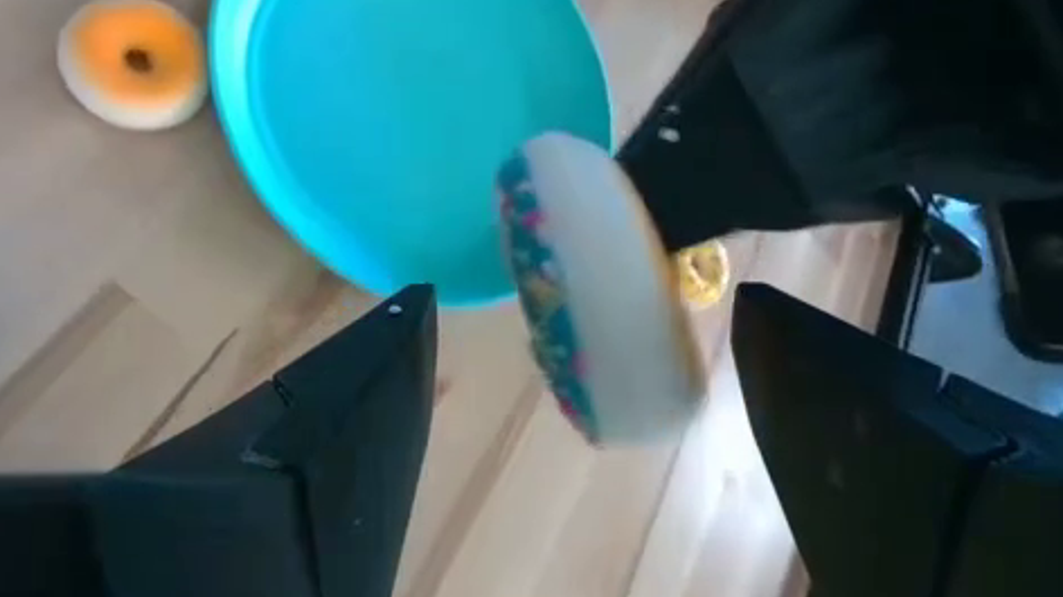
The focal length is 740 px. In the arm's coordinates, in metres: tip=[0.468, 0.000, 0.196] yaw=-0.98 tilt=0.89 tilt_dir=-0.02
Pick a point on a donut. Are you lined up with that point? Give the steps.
Donut: at (591, 316)
Spot straight below the gripper: (603, 329)
Error right in the picture: about -0.012 m
Error up in the picture: about -0.002 m
Picture right, in the arm's axes = (cos(yaw), sin(yaw)) = (cos(-0.98), sin(-0.98)) = (0.557, -0.830)
Picture up, in the arm's axes = (-sin(yaw), cos(yaw)) = (0.830, 0.557)
Move = error right * picture right + error up * picture up = -0.012 * (0.557, -0.830) + (-0.002) * (0.830, 0.557) = (-0.008, 0.009) m
New position = tip + move = (0.468, 0.000) + (-0.008, 0.009) = (0.460, 0.009) m
Distance to move = sqrt((-0.008)^2 + 0.009^2) = 0.012 m
Lined up (within 0.02 m)? 0.012 < 0.02, so yes
